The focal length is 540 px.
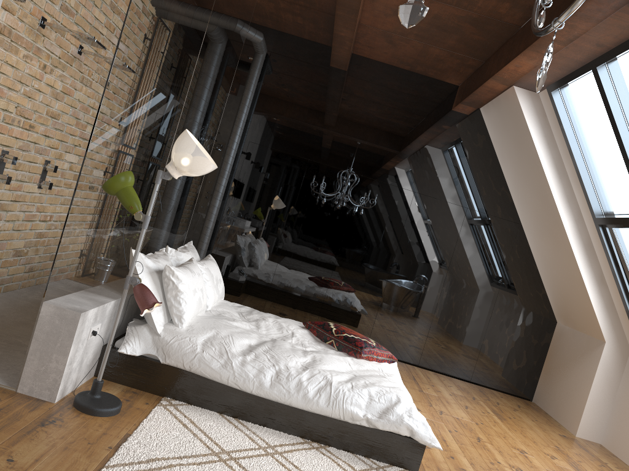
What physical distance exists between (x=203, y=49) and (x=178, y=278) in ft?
6.23

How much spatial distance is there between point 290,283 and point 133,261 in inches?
146

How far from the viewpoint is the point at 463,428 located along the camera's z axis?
459 centimetres

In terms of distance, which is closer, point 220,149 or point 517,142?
point 517,142

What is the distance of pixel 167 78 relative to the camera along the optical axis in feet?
12.0

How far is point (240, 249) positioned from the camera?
6543mm

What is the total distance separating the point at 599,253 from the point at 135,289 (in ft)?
14.8

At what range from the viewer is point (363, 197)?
6.53 metres

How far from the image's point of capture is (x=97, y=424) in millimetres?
2757

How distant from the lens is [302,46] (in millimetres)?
6484

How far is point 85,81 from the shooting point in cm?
478

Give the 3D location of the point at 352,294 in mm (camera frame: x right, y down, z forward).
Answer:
(462, 706, 6555)

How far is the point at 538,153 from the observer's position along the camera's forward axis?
5.43m

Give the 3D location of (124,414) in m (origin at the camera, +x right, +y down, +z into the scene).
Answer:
(-1.03, 0.97, 2.96)

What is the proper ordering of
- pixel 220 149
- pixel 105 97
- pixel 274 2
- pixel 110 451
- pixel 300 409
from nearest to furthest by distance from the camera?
pixel 110 451 → pixel 105 97 → pixel 300 409 → pixel 274 2 → pixel 220 149

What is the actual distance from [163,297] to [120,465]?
49.1 inches

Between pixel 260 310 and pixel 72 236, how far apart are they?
3788 mm

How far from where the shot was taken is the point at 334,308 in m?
6.56

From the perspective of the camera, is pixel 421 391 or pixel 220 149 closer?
pixel 421 391

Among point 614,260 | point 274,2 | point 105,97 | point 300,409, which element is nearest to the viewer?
point 105,97

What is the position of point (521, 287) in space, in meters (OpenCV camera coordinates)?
(2.49, 0.62, 6.56)

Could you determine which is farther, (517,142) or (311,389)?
(517,142)

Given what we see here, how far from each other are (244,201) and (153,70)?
10.6ft
